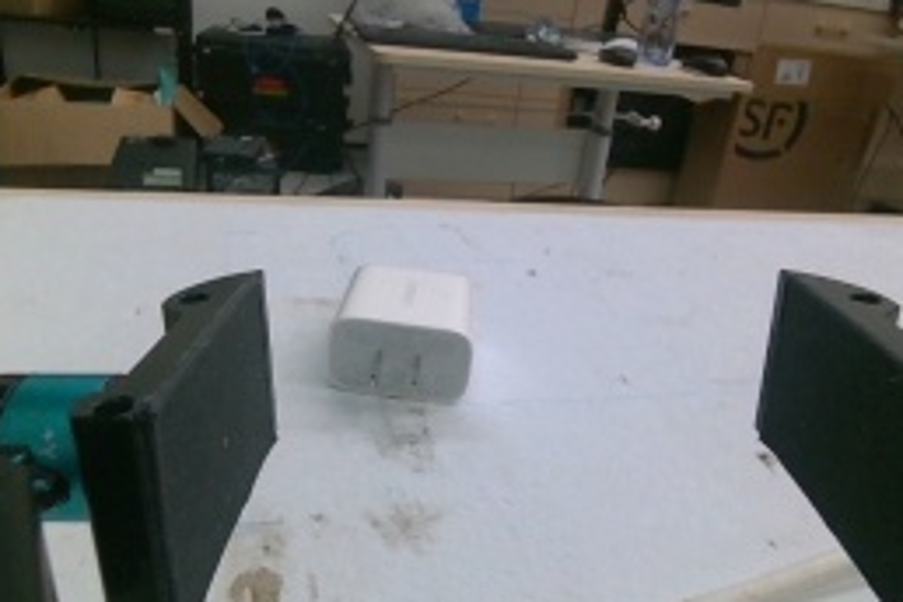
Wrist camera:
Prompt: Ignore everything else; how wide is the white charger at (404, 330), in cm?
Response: Roughly 4.4 centimeters.

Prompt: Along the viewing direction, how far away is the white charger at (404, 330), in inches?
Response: Depth: 9.6 inches.

